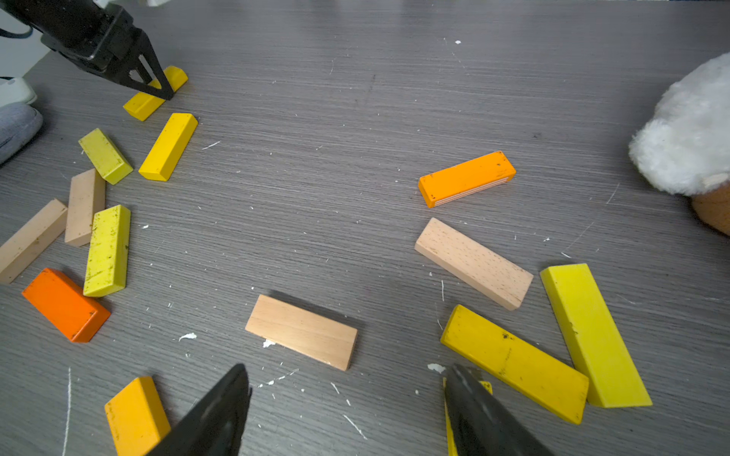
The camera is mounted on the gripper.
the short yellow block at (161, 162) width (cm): 3.4
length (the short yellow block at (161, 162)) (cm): 9.4
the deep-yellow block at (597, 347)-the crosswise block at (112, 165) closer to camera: deep-yellow block
